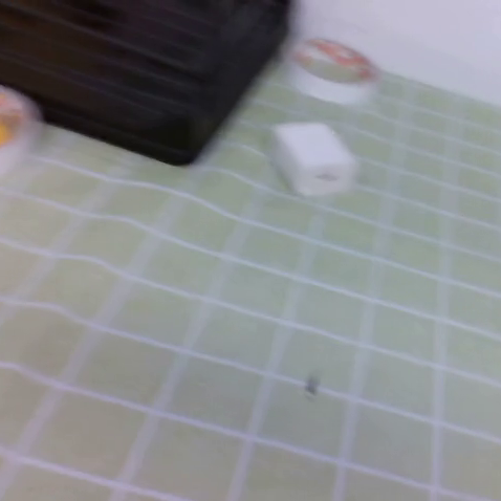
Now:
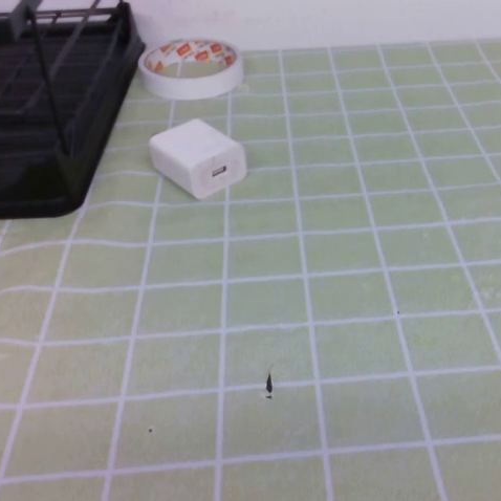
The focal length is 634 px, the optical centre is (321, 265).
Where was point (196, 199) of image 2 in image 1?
[297, 194]
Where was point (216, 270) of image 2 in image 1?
[294, 265]
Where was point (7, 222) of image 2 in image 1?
[131, 155]
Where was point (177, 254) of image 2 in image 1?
[265, 238]
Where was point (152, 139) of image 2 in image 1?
[278, 126]
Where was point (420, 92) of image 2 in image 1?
out of view
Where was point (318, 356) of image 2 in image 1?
[359, 376]
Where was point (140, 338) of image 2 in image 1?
[214, 301]
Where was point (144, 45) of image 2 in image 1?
[290, 31]
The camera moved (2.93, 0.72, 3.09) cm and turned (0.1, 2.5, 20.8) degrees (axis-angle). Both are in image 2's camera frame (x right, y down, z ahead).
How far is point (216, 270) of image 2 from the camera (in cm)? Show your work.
Same point in image 1: (294, 265)
Lens distortion: small
With the camera's turn undone = (294, 265) rotated by (-0.1, -2.5, -20.8) degrees = (269, 281)
Disparity in x = 269 - 216 = 53 px
Pixels from centre = 269 - 321 = -52 px
Depth = (focal length × move right - pixels from centre × move ahead) / disparity = (634 × 2.93 - (-52) × 3.09) / 53 = (1857.62 - (-160.68)) / 53 = 2018.3 / 53 = 38.1 cm
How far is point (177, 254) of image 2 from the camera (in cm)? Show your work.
Same point in image 1: (265, 238)
Lens distortion: small
With the camera's turn undone = (265, 238) rotated by (-0.1, -2.5, -20.8) degrees = (232, 266)
Disparity in x = 232 - 177 = 55 px
Pixels from centre = 232 - 321 = -89 px
Depth = (focal length × move right - pixels from centre × move ahead) / disparity = (634 × 2.93 - (-89) × 3.09) / 55 = (1857.62 - (-275.01)) / 55 = 2132.63 / 55 = 38.8 cm
